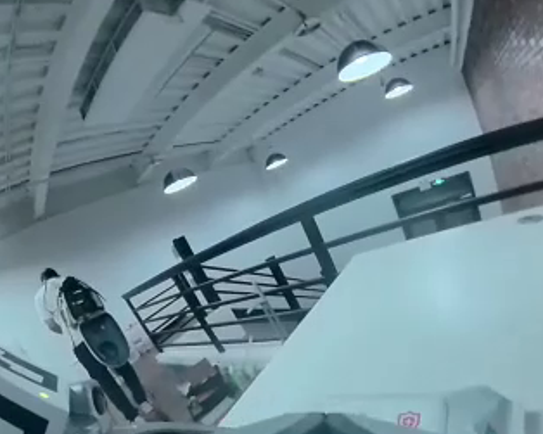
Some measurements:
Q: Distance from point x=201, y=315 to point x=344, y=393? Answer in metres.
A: 2.154 metres
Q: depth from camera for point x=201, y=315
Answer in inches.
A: 86.2 inches
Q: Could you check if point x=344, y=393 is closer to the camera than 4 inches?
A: No
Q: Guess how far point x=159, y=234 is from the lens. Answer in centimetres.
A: 498.5 centimetres
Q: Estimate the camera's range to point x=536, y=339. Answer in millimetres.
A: 167 millimetres
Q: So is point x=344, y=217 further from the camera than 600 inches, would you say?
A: No
